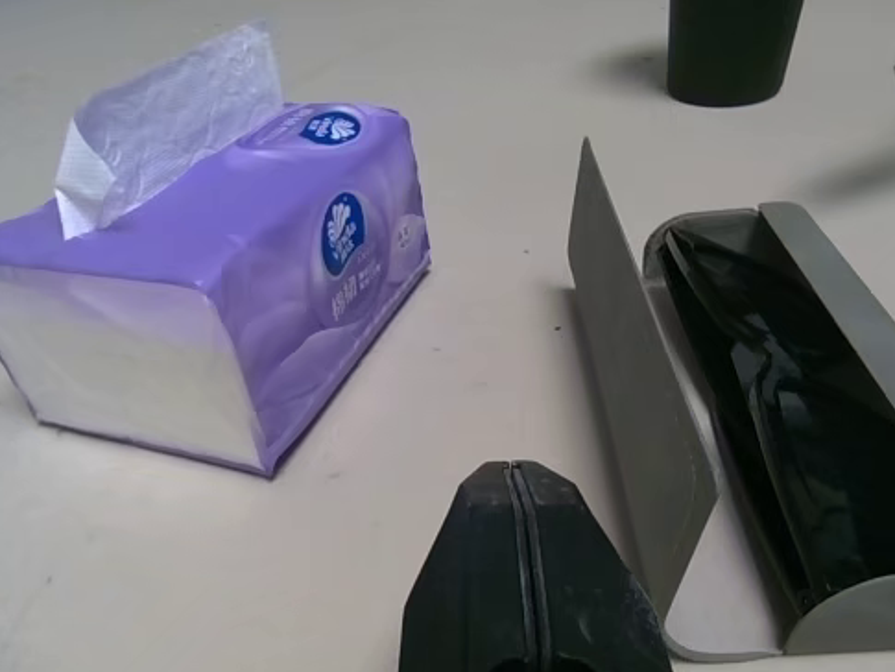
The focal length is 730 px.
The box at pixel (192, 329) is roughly 3 inches across.
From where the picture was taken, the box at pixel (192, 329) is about 7 inches away.
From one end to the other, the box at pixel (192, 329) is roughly 6 inches.
